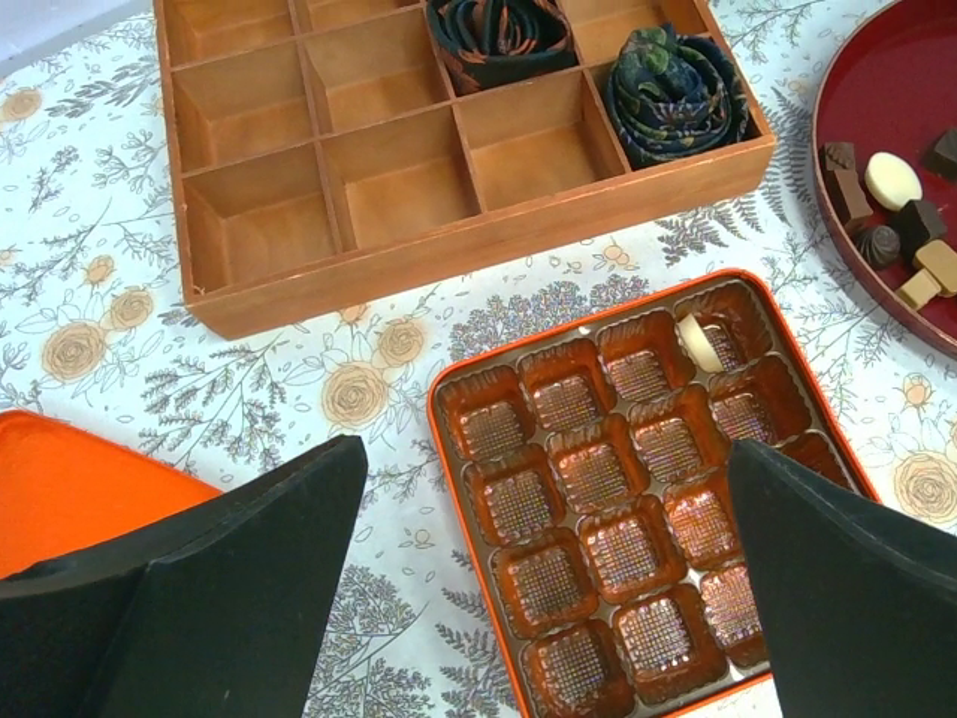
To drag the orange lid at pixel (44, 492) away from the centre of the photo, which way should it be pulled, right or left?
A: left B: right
A

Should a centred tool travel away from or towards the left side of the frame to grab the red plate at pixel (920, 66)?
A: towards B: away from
B

